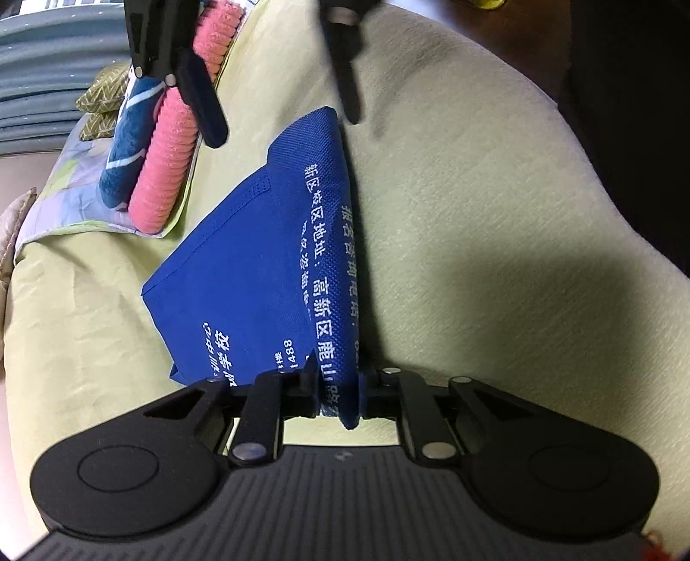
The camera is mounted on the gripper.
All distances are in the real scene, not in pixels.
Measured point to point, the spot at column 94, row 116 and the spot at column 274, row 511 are 42.2 inches apart.
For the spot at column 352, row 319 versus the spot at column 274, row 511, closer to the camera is the spot at column 274, row 511.
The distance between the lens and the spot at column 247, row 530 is 1.6 inches.
